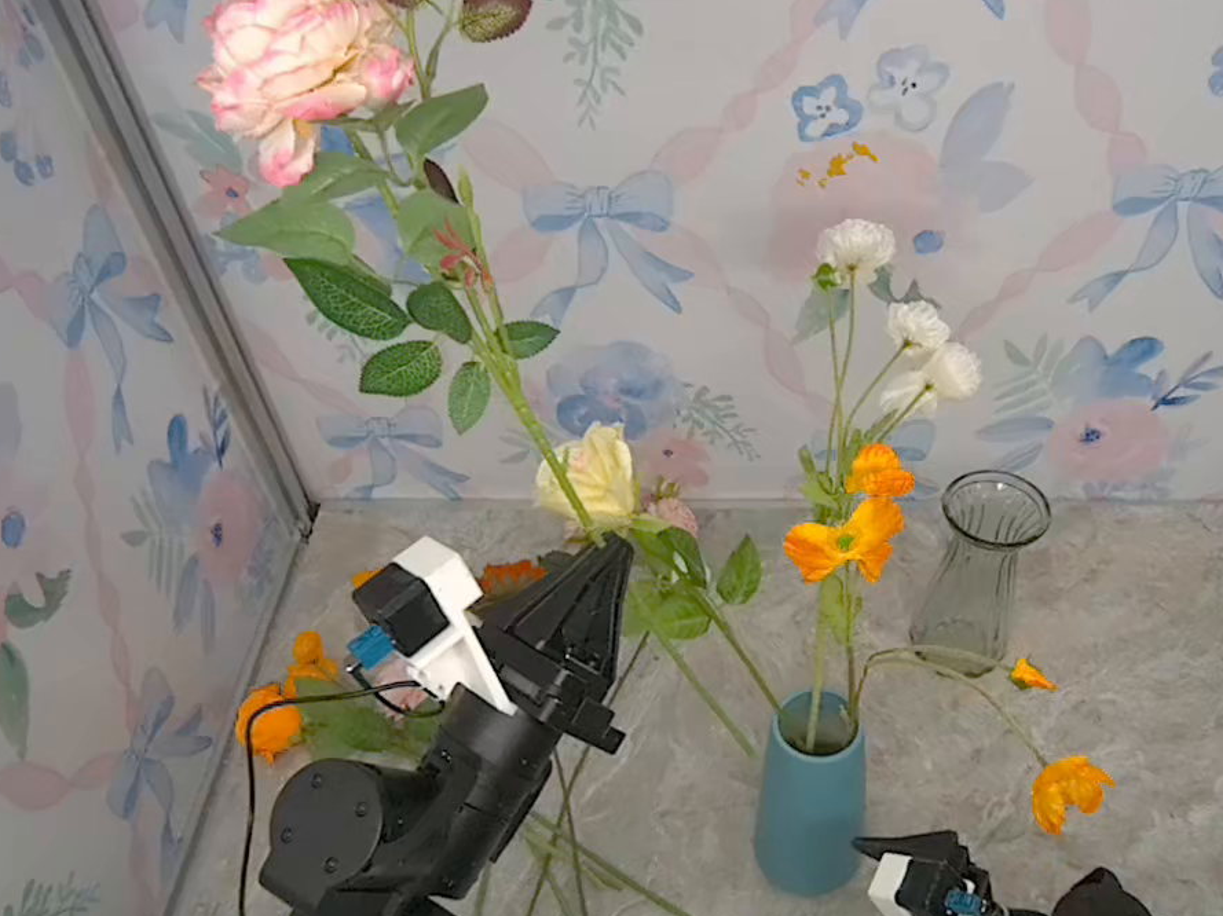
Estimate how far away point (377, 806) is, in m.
0.45
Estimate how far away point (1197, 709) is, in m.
1.06
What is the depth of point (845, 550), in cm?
64.1
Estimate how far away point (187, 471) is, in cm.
103.9
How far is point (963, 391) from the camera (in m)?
0.77
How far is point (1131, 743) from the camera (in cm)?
103.4
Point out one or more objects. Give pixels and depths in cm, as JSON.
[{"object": "teal ceramic vase", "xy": [810, 812], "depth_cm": 90.1}, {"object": "white ranunculus flower stem", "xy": [916, 362], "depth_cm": 76.9}, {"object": "clear glass vase", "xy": [962, 618], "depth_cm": 111.4}]
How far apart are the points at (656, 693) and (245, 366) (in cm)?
55.8
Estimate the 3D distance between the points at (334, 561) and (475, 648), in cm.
77.3
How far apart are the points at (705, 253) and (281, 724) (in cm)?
62.1
